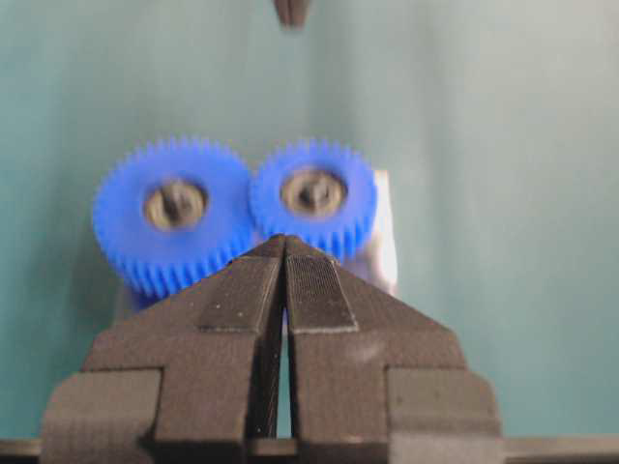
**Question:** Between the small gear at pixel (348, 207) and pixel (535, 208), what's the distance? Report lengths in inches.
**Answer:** 5.5 inches

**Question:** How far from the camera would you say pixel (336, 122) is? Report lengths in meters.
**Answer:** 0.409 meters

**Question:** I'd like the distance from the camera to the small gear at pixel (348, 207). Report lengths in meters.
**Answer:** 0.287 meters

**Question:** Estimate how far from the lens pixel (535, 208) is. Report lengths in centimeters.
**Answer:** 36.5 centimeters

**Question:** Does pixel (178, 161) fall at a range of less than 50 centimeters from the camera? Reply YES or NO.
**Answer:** YES

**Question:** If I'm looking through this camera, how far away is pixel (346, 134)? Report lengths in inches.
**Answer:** 15.8 inches

